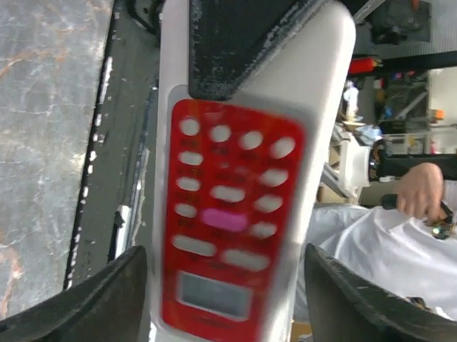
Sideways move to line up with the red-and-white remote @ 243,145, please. right: 0.006m
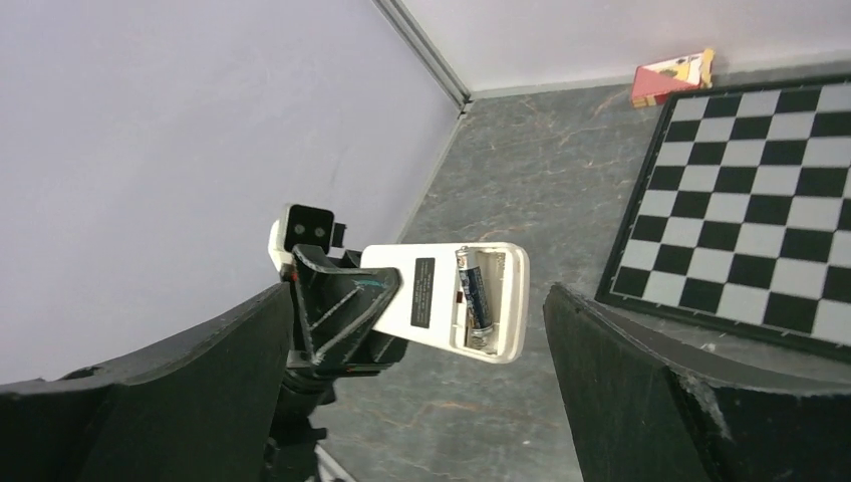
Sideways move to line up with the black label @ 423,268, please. right: 0.002m
